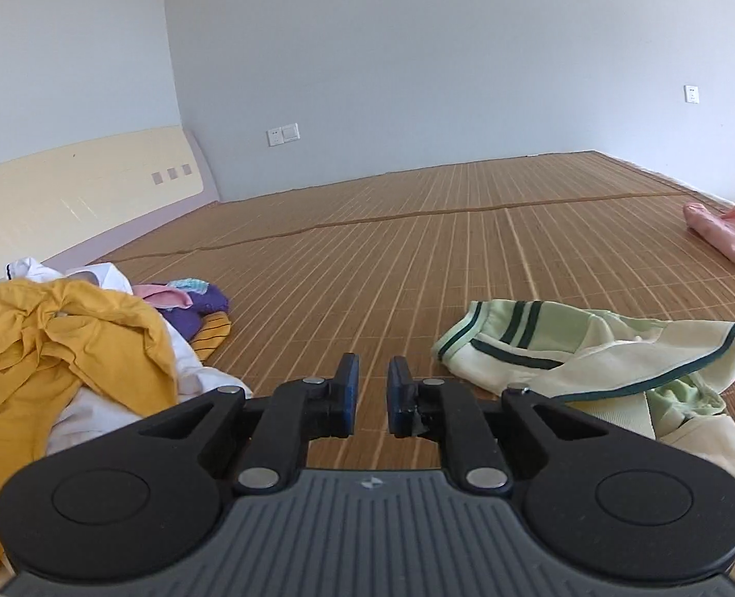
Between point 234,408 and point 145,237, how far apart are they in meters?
1.628

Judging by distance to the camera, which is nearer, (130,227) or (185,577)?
(185,577)

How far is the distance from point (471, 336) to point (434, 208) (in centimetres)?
58.6

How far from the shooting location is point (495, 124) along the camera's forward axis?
5.029ft

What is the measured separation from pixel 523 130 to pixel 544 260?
130.3cm

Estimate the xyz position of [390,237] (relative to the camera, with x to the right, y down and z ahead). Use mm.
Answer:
(44, -119, 740)

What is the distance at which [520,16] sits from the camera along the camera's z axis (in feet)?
4.157

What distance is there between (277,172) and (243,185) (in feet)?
0.763

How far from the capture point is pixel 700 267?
366 millimetres

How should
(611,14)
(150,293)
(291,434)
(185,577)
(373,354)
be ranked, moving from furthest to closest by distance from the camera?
(611,14) → (150,293) → (373,354) → (291,434) → (185,577)

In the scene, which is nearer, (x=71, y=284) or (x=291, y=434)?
(x=291, y=434)

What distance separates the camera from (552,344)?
0.332 metres

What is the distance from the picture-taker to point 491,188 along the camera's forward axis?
101.4cm

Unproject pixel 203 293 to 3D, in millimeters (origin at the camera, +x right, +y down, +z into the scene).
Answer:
(-235, -5, 518)

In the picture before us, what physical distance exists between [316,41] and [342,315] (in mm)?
1644

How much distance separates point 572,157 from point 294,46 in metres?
1.385

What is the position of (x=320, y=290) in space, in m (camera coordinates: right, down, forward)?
(-0.070, -0.012, 0.568)

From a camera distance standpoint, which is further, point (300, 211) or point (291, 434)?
point (300, 211)

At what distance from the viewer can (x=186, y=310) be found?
0.460m

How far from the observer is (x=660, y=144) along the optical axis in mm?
1338

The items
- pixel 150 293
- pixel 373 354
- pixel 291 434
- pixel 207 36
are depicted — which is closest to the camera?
pixel 291 434

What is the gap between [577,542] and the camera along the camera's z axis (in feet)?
0.139

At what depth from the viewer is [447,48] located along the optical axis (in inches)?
56.15
